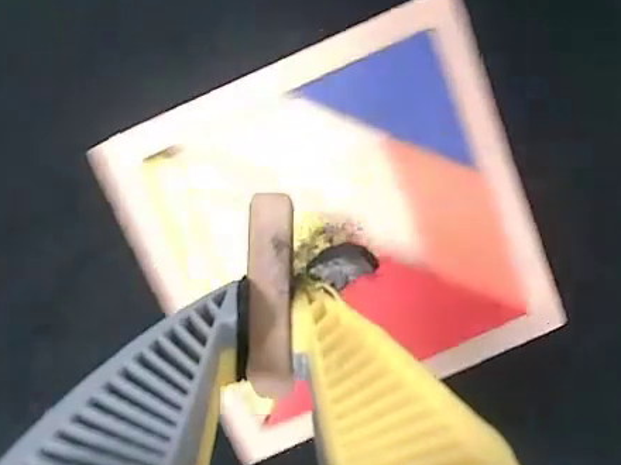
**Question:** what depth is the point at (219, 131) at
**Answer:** 0.202 m

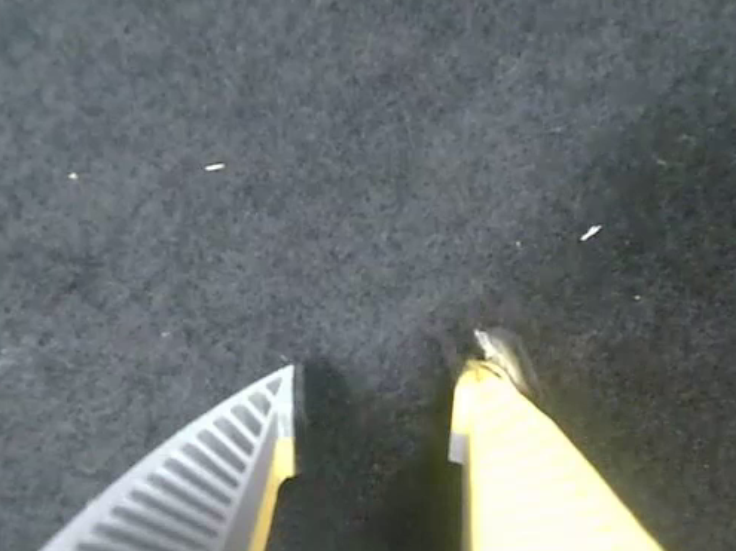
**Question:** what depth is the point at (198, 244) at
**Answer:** 0.118 m

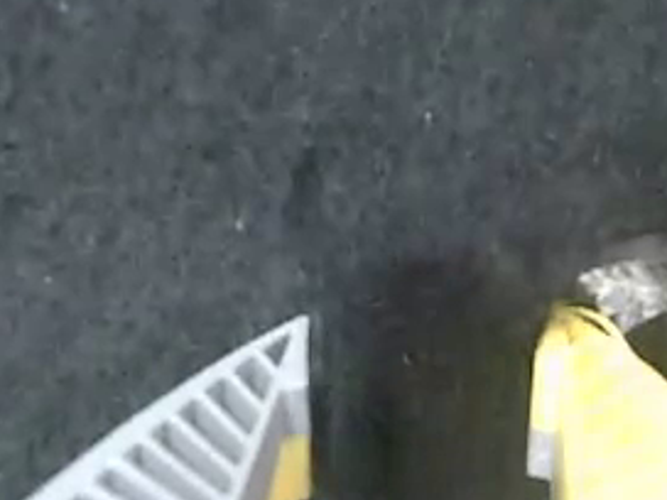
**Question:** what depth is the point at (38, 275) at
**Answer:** 0.138 m

